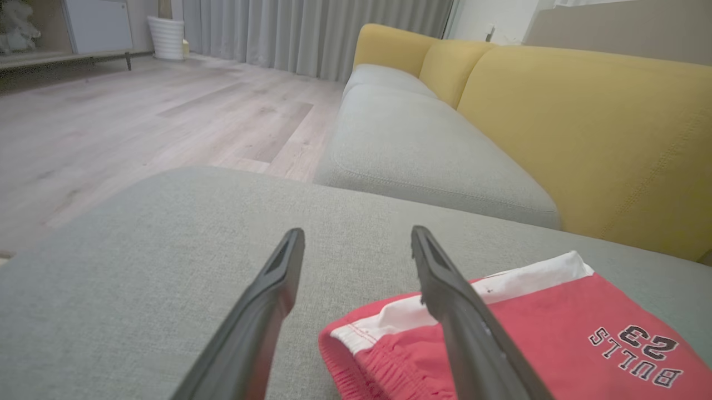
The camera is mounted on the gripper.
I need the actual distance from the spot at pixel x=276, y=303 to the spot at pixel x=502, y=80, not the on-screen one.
1.279 m.

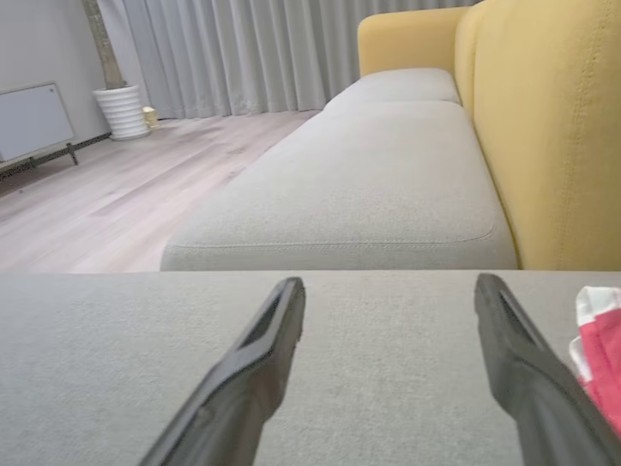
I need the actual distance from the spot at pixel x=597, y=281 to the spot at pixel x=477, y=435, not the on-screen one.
0.238 m.

